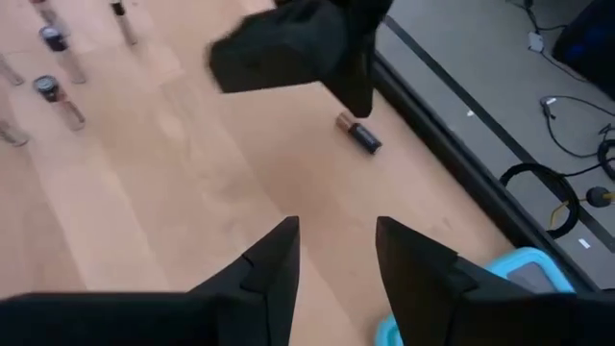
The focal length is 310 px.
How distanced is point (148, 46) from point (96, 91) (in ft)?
0.225

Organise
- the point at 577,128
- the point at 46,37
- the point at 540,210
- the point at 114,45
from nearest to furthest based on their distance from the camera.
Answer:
the point at 46,37
the point at 114,45
the point at 540,210
the point at 577,128

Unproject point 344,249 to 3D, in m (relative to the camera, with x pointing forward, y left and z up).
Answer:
(0.248, -0.027, -0.059)

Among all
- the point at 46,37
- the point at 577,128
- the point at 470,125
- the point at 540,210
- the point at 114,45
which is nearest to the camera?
the point at 46,37

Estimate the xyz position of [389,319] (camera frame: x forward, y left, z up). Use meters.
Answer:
(0.214, -0.055, -0.099)

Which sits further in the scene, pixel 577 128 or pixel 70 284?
pixel 577 128

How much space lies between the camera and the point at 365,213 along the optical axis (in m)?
0.264

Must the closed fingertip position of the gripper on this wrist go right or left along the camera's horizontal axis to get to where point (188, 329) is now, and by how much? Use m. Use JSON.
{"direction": "left", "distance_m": 0.025}

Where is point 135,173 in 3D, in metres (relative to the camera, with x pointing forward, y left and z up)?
(0.248, 0.139, 0.001)

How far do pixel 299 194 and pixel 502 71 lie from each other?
74.38 inches

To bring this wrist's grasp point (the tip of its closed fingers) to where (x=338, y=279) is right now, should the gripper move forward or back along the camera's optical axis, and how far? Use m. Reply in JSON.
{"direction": "forward", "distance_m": 0.127}

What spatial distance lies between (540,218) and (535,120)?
0.598 metres

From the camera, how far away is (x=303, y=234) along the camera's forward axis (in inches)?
9.77

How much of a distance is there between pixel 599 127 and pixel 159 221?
216.9cm

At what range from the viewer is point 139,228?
9.06 inches

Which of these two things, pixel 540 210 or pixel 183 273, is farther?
pixel 540 210

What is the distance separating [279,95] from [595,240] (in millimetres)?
1609

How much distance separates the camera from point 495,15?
193.9cm

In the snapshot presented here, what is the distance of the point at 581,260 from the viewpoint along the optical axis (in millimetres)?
1238

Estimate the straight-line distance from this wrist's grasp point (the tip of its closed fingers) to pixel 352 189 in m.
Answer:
0.165

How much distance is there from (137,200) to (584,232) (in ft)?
5.540

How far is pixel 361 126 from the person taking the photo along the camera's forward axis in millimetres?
288

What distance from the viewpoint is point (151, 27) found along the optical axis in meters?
0.318

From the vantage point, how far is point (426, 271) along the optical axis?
70mm

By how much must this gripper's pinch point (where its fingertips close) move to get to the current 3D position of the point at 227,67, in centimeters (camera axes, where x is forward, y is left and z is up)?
(2.1, 4.5, 6.3)

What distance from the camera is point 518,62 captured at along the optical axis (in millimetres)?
1765

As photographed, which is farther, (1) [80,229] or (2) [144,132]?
(2) [144,132]
